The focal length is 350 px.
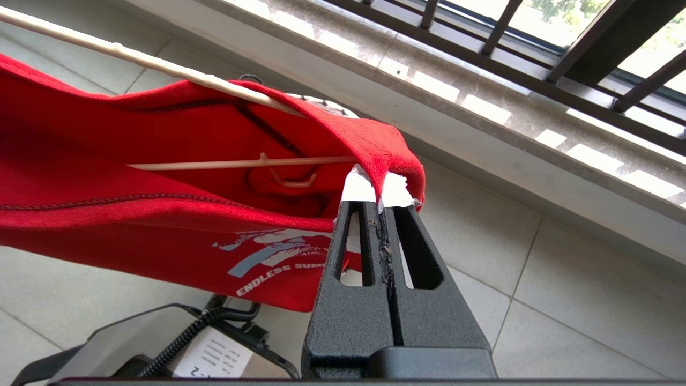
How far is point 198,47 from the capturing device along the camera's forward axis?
1064 mm

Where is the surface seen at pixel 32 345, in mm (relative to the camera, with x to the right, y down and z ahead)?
(-739, 362, 815)

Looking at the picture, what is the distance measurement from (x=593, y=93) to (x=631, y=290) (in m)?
0.531

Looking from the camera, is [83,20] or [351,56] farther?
[83,20]

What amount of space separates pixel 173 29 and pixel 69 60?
1.137 ft

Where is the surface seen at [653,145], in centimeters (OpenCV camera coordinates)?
(60.2, -9.2, 67.0)

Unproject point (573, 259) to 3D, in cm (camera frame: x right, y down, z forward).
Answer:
(57.9, 16.9, 87.1)

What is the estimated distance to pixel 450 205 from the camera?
91.9cm

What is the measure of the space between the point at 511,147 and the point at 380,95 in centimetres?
30.8

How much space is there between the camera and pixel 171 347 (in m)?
0.566

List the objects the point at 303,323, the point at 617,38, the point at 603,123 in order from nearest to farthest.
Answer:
1. the point at 617,38
2. the point at 603,123
3. the point at 303,323

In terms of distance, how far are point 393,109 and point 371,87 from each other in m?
0.080

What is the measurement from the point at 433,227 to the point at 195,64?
0.848 meters

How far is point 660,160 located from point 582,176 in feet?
0.454

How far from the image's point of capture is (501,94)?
2.307 ft

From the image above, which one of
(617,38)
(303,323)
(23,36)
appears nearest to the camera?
(617,38)

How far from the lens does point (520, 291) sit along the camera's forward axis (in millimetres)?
849

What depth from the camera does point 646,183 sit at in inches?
25.52

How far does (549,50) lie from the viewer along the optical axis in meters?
0.678

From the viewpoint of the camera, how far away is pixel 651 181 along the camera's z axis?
649 millimetres

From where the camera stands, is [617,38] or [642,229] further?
[642,229]

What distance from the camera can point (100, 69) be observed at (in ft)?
3.446
